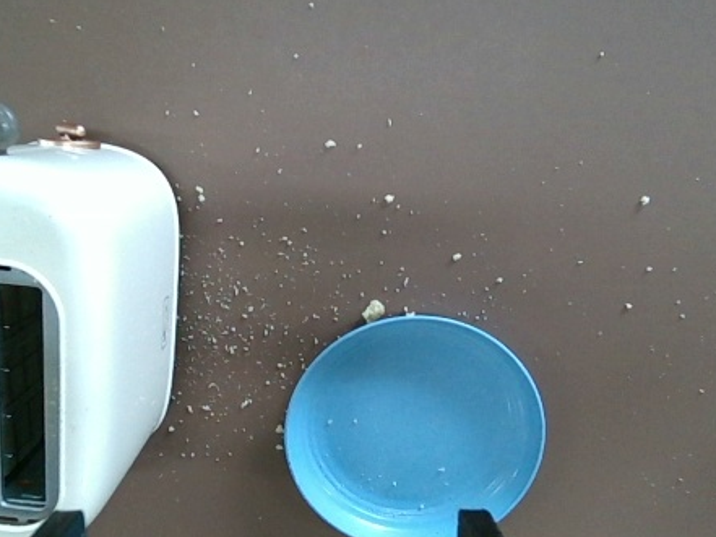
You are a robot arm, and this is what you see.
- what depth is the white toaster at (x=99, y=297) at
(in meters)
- around 0.314 m
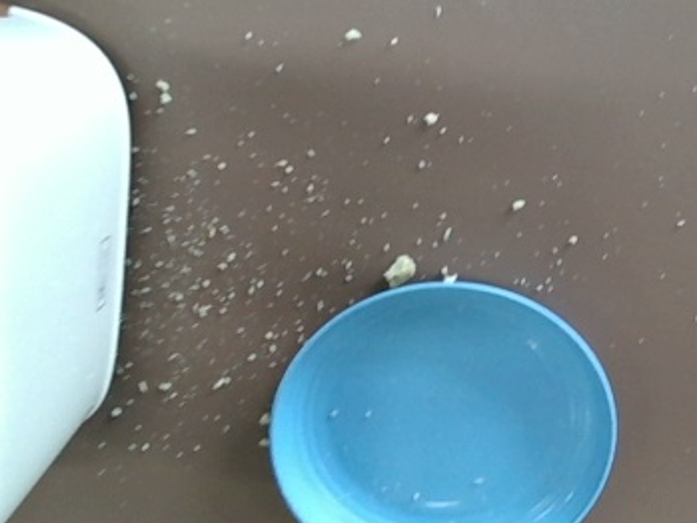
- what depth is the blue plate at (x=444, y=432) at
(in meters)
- around 0.456 m
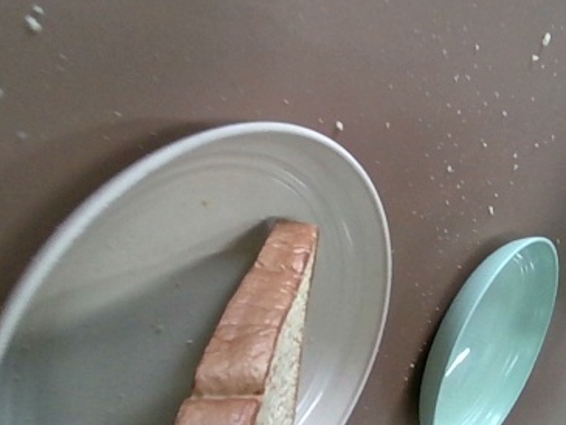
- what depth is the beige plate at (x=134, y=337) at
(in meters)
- around 0.221 m
